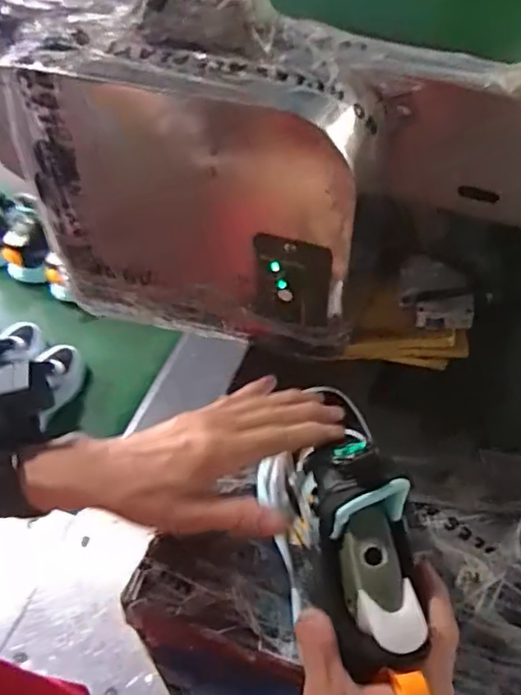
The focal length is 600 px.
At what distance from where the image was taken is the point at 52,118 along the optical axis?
451mm

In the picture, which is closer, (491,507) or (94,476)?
(94,476)

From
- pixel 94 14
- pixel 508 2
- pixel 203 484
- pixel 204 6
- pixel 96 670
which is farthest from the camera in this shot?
pixel 96 670

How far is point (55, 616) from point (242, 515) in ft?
1.922

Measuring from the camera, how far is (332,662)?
1.005ft

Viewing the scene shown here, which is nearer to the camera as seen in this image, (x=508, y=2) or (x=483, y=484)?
(x=483, y=484)

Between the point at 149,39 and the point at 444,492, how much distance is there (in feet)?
1.262

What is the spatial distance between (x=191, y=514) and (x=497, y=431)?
408mm

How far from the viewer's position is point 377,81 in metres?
0.433

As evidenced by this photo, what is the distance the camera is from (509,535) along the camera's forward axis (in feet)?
1.426

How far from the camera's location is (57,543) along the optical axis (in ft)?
2.883

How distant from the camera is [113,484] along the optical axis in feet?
1.234

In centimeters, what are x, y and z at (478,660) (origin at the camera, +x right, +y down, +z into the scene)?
(14.8, 21.3, 37.8)

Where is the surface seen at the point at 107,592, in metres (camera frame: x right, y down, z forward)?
(-0.218, 0.353, 0.822)

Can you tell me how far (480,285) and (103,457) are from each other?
0.332 m

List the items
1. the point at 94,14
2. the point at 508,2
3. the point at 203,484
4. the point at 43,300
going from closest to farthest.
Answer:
the point at 203,484 → the point at 94,14 → the point at 508,2 → the point at 43,300

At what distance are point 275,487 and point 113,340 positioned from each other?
0.821 metres

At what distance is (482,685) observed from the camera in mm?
367

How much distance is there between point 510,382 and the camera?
64.5 centimetres

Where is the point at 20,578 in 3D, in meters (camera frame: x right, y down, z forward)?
(-0.350, 0.341, 0.849)

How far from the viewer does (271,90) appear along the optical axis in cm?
40.4

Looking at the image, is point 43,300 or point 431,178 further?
point 43,300

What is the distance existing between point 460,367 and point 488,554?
0.277m
